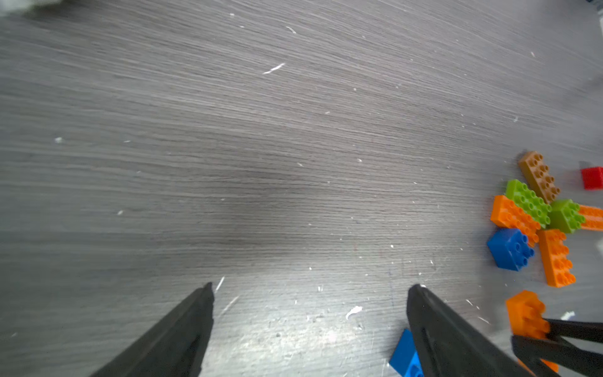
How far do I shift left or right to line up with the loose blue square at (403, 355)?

Roughly 0.084m right for the loose blue square at (403, 355).

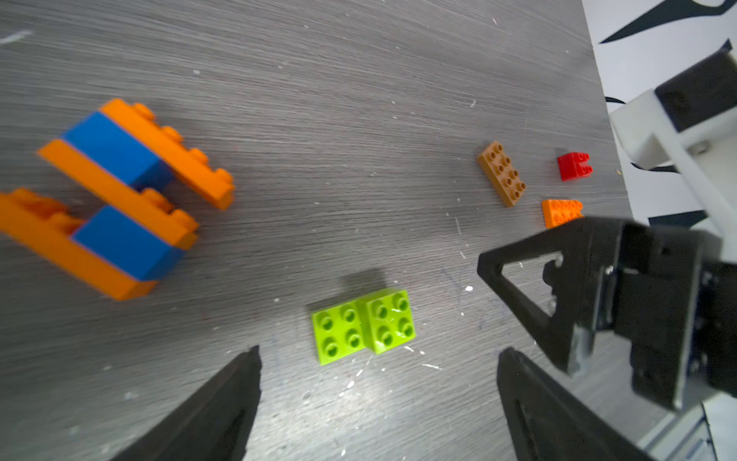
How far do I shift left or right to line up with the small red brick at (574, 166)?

Roughly 0.261m right for the small red brick at (574, 166).

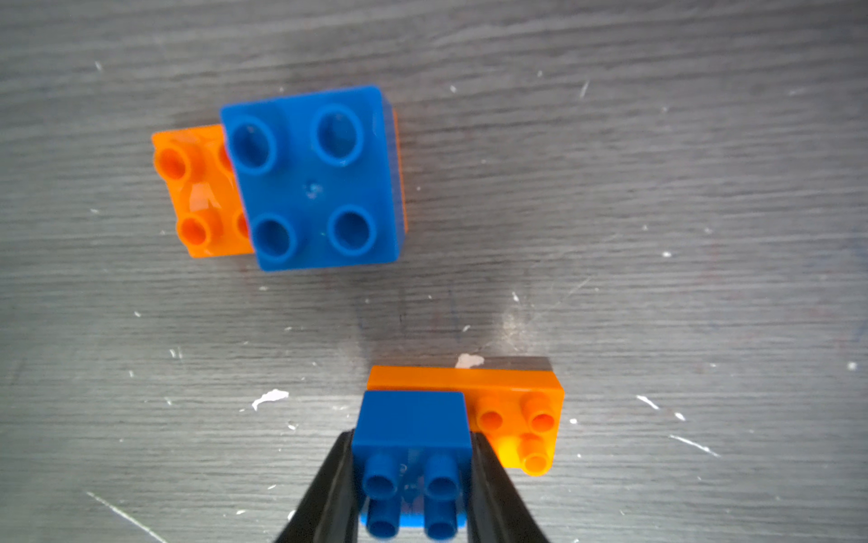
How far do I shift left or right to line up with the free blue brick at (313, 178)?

Roughly 0.022m left for the free blue brick at (313, 178).

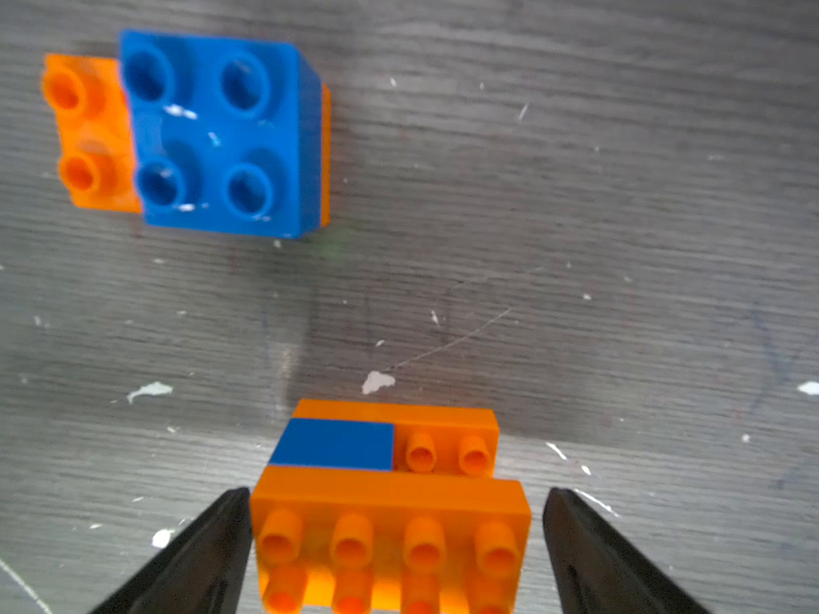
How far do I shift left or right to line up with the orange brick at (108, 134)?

Roughly 0.070m left for the orange brick at (108, 134).

